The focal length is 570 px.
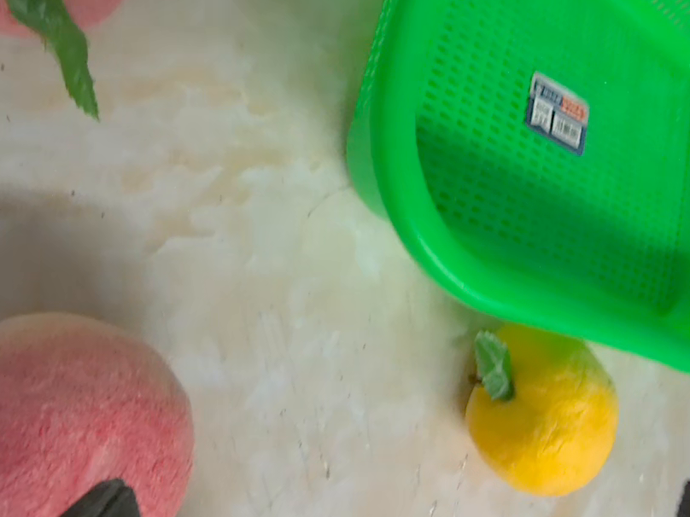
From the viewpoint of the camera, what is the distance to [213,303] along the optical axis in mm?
252

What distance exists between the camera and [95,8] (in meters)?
0.19

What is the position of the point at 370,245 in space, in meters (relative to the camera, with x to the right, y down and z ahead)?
(0.014, -0.007, 0.287)

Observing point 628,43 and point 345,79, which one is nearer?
point 345,79

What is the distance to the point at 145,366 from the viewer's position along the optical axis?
0.623 feet

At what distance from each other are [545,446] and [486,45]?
0.661 feet

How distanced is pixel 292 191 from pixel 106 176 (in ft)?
0.25

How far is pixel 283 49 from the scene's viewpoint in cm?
26.1

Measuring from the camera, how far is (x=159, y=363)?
19.9 cm

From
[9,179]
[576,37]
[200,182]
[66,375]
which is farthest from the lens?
[576,37]

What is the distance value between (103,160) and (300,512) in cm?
16.7

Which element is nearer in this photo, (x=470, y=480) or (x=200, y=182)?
(x=200, y=182)

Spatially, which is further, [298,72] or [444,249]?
[298,72]

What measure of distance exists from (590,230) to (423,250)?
0.22m

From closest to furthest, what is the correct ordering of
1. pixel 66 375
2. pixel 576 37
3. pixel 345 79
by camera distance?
pixel 66 375
pixel 345 79
pixel 576 37

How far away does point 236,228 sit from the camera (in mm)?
255

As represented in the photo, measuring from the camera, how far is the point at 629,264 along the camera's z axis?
0.38 metres

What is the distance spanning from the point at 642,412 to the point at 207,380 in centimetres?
30.7

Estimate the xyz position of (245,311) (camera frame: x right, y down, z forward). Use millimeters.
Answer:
(-42, 20, 259)

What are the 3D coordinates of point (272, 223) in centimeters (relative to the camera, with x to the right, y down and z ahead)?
(-3.1, -1.6, 26.2)

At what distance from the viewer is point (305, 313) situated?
0.893 ft

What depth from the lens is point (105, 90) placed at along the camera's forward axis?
0.23 meters

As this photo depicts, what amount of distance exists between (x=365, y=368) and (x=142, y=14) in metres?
0.18
